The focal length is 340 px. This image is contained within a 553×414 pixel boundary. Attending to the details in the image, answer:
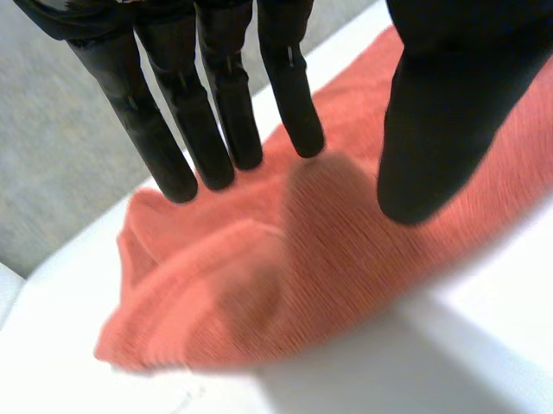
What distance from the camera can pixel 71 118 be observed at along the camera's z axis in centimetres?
61.2

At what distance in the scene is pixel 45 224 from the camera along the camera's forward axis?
2.109 feet

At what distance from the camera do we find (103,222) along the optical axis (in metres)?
0.632

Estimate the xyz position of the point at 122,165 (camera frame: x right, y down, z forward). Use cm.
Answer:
(-30.8, -8.9, 67.0)

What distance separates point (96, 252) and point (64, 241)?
19.1 cm

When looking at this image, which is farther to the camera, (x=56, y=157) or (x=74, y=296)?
(x=56, y=157)

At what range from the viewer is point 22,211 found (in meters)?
0.621

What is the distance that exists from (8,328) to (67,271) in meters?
0.104

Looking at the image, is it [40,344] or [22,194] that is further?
[22,194]

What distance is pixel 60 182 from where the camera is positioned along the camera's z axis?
0.633 m

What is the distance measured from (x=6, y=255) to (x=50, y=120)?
0.883 ft

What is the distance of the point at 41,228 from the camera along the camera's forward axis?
64.3 cm

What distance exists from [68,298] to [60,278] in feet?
0.347

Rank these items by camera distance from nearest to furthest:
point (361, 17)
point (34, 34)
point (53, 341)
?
point (53, 341)
point (34, 34)
point (361, 17)

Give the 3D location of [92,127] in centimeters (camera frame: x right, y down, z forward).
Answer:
(-34.5, -15.5, 63.0)

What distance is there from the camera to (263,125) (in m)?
0.560

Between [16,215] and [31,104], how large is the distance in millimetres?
203

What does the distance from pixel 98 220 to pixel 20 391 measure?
1.274 feet

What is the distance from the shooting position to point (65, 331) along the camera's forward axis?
372mm

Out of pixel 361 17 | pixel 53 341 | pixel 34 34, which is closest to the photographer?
pixel 53 341

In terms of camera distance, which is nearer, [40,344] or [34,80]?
[40,344]

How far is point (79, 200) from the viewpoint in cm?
65.6

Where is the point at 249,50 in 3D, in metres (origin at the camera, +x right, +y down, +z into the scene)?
(-0.059, -0.335, 0.707)
